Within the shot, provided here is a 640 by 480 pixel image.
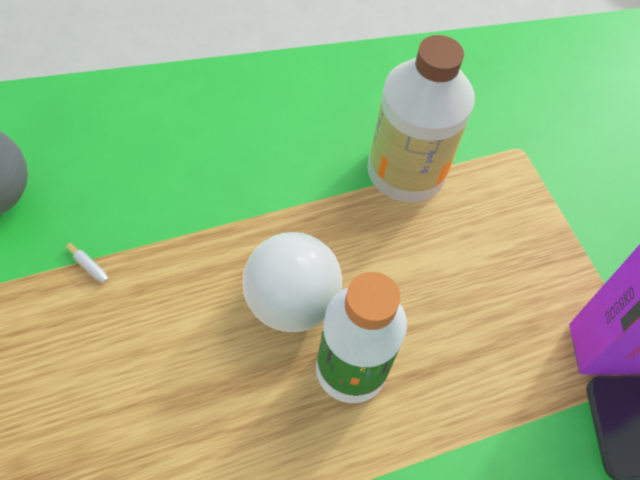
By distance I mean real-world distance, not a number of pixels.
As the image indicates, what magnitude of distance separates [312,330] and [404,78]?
184 mm

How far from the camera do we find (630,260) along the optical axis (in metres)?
0.446

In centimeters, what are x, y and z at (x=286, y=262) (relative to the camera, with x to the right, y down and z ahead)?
(-2.1, 1.4, 46.9)

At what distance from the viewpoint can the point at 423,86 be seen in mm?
492

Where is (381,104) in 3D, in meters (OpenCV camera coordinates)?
(0.044, -0.096, 0.526)

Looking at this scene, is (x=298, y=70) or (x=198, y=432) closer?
(x=198, y=432)

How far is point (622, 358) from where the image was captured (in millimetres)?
491

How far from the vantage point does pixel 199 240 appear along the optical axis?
0.549 meters

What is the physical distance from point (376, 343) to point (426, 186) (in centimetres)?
18.0

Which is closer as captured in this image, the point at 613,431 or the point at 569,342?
the point at 613,431

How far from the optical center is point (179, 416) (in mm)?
482

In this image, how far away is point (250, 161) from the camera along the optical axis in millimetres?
589

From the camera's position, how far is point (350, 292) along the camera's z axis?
410 mm

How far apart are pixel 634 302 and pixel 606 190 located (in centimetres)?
18.2

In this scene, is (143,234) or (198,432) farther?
(143,234)

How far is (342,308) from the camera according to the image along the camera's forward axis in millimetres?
424

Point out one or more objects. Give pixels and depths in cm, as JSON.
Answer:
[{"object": "plug", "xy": [88, 264], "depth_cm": 52.3}]

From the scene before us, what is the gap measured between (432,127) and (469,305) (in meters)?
0.132
